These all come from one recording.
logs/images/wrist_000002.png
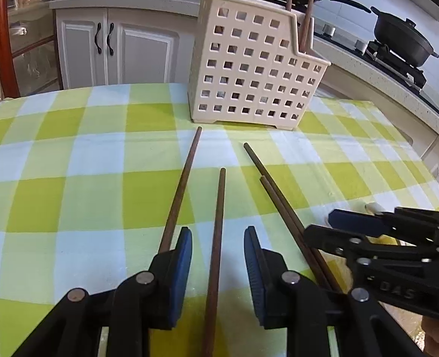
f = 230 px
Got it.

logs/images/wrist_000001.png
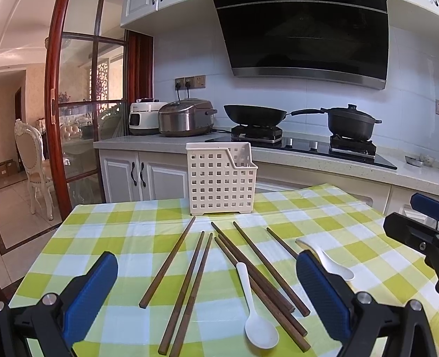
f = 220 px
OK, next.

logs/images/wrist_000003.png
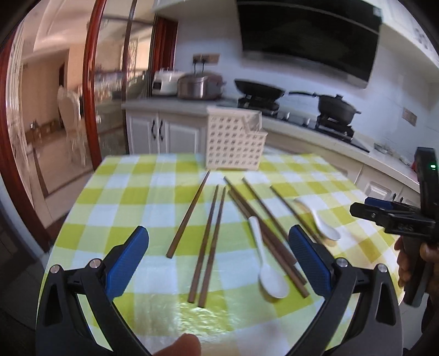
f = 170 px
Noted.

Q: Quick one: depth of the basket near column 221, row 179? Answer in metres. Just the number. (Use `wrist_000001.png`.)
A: 0.445
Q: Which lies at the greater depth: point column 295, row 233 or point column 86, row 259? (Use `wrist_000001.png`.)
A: point column 295, row 233
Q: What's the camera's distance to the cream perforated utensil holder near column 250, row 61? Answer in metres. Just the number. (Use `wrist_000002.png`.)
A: 0.211
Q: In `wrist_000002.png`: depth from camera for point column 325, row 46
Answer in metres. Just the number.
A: 0.430
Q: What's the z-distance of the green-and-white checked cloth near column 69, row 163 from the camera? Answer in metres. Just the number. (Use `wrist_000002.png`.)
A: 0.190
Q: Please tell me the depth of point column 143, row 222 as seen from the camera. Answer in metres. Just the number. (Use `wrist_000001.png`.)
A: 0.429
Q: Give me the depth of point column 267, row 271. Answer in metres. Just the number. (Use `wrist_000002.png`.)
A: 0.086
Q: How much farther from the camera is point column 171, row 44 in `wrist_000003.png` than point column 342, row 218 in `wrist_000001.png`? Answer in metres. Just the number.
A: 0.715
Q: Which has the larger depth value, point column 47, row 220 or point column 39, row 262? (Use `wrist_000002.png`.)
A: point column 47, row 220
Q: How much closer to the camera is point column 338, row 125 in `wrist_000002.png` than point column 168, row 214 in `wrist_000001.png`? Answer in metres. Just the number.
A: 0.121
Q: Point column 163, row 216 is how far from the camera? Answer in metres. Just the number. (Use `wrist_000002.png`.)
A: 0.179
